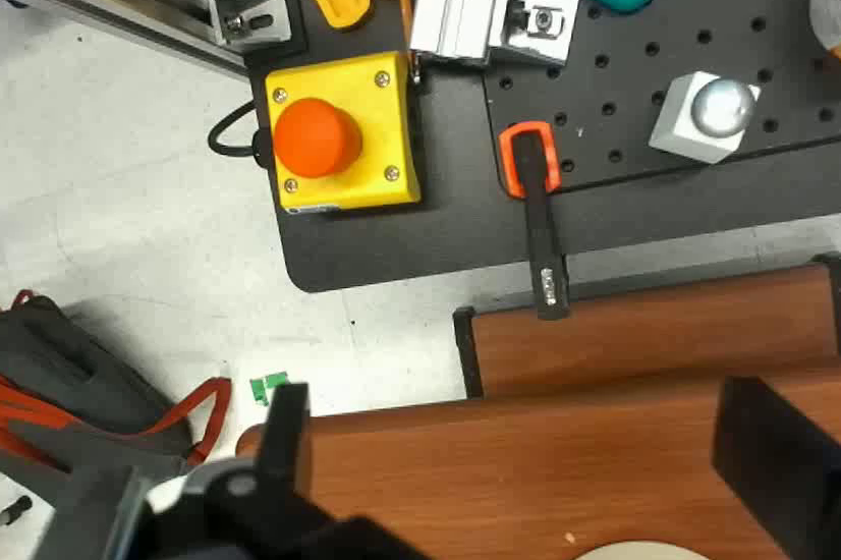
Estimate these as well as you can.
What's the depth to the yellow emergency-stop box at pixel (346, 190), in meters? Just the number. 0.421
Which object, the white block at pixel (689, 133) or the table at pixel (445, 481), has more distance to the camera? table
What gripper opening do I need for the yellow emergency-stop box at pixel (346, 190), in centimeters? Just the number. 7.5
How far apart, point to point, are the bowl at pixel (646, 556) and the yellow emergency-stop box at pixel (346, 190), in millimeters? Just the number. 260
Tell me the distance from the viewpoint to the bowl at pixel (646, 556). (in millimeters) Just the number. 405
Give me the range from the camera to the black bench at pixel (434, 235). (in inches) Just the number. 18.0
